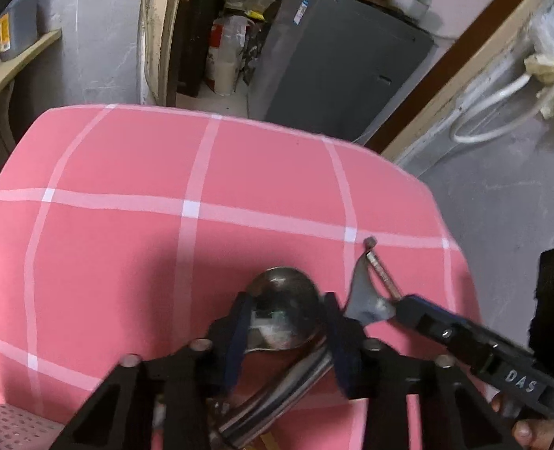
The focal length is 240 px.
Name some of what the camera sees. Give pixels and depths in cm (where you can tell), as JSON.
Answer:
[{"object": "perforated pale tray", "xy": [7, 423]}, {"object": "desk", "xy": [133, 160], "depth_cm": 13.3}, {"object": "steel spoon", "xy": [285, 297], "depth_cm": 11.7}]

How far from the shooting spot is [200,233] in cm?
12.4

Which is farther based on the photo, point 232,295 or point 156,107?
point 156,107

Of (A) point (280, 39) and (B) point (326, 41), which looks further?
(A) point (280, 39)

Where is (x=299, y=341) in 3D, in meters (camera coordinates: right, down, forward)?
(0.011, 0.059, 0.112)

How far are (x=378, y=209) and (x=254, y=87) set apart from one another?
4.073 ft

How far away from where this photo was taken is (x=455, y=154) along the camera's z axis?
1.839 ft

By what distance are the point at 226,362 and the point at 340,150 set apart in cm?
19.1

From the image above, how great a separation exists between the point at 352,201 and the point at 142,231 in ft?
0.45

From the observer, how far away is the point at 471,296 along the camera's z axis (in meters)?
0.17

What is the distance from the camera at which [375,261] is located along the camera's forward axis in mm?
150

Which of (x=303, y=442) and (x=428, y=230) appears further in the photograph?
(x=428, y=230)

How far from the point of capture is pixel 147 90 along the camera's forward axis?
17.06 inches

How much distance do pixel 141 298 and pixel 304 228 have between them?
0.330ft

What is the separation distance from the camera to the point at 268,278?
0.395ft

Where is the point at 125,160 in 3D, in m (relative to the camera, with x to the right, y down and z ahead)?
(-0.098, -0.043, 0.131)

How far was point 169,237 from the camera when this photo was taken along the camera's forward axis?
0.389 feet

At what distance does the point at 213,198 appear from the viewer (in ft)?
0.44
